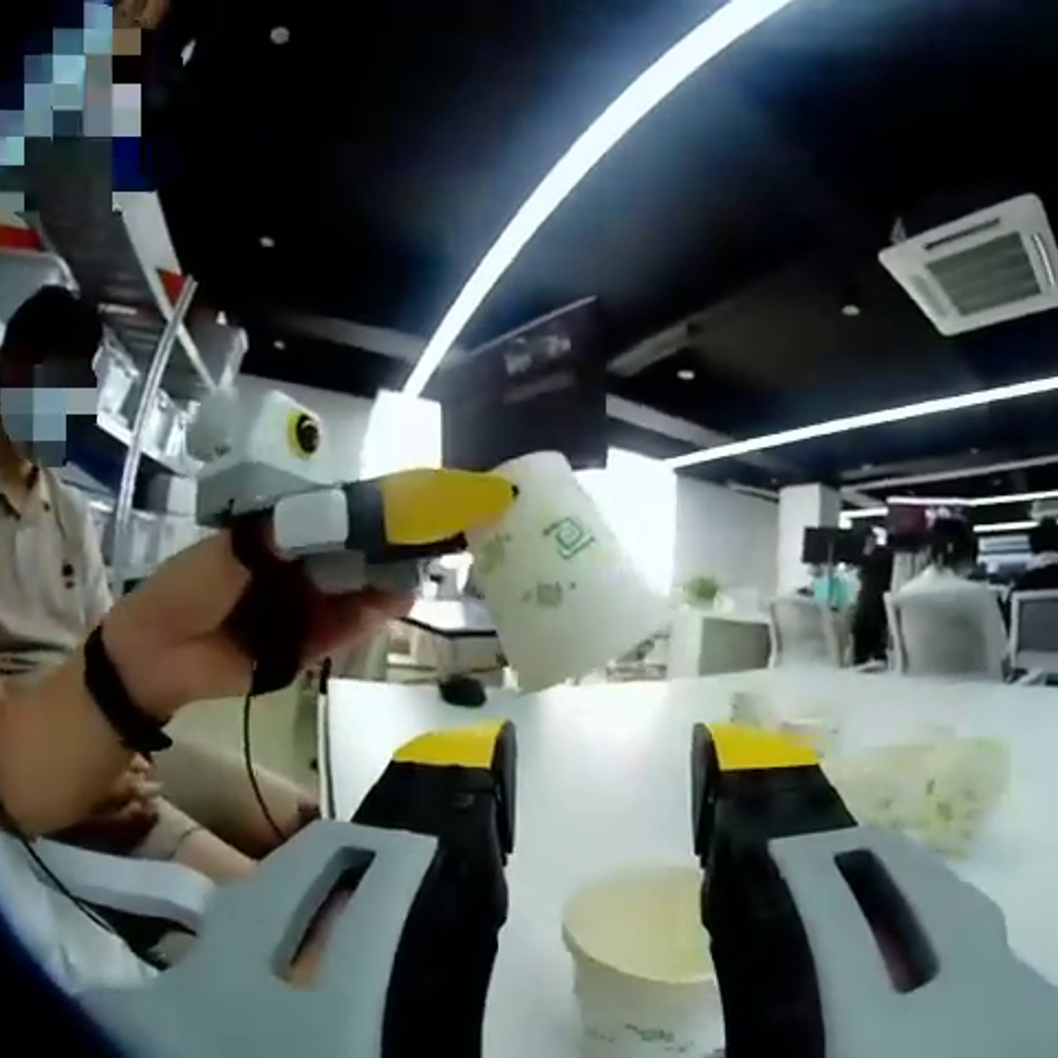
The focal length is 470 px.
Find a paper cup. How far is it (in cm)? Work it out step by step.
Pixel: (567, 596)
Edge pixels: (485, 598), (612, 535)
Apparent size = √((612 - 485)² + (598 - 535)²) = 142 px
Physical size ≈ 5.2 cm
Depth = focal length · physical size / apparent size = 470 · 5.2 / 142 = 17.2 cm
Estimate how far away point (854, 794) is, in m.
0.26
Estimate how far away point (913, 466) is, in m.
4.54
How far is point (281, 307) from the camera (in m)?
3.00
